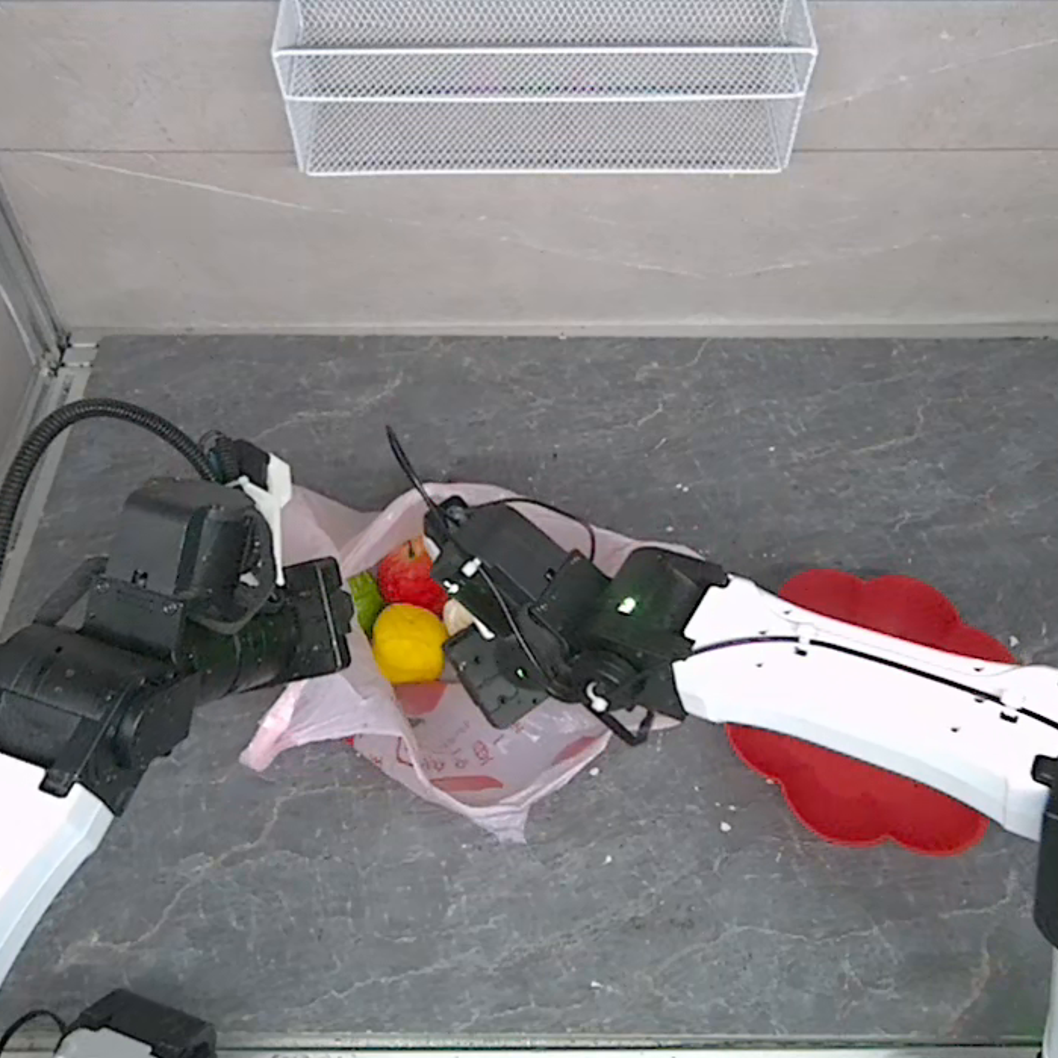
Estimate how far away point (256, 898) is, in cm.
85.0
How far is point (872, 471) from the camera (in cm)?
111.8
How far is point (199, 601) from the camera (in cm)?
55.0
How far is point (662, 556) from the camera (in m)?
0.603
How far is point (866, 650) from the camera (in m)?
0.527
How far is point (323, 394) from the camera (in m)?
1.186
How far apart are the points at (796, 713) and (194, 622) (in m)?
0.309
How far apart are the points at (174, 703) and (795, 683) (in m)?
0.294
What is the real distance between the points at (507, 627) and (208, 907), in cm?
40.1
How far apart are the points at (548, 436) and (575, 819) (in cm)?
39.8
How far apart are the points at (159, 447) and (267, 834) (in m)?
0.433
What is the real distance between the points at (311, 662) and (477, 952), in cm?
32.7
